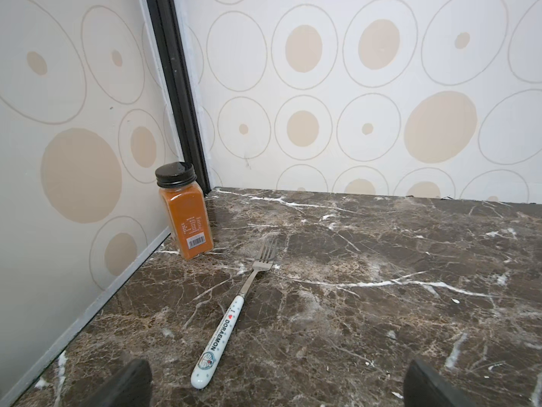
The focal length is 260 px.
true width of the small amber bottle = 41 millimeters.
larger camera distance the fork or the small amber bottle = The small amber bottle.
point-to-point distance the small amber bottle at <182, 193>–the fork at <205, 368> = 172 millimeters.
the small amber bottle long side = 108 millimeters.
